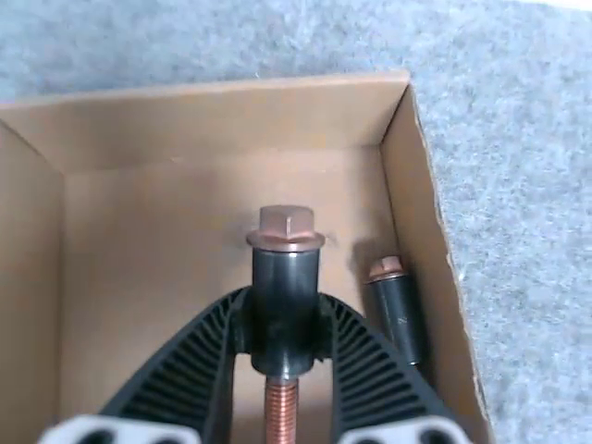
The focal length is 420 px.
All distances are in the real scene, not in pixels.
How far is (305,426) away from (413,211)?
0.100m

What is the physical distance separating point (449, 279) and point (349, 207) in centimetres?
6.3

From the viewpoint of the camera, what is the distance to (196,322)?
0.330 ft

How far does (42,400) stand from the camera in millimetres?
164

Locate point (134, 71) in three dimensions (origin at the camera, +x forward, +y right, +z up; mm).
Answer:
(219, -90, 79)

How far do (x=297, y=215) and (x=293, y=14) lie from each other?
0.561 ft

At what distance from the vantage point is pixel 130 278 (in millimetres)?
188

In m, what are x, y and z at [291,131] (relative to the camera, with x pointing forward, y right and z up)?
(0.185, -0.007, 0.040)

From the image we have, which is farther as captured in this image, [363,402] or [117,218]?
[117,218]

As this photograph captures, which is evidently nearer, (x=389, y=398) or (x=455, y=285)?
(x=389, y=398)

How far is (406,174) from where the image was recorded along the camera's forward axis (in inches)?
6.99

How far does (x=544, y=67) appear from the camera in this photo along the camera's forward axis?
22.3cm

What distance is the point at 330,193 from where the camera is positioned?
19.9cm

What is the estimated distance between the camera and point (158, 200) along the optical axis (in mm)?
198

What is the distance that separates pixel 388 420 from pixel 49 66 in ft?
0.783

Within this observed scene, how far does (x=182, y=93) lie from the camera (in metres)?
0.156

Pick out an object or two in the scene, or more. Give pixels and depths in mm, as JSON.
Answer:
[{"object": "cardboard box", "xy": [223, 111], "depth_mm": 168}]

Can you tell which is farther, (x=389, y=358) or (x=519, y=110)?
(x=519, y=110)
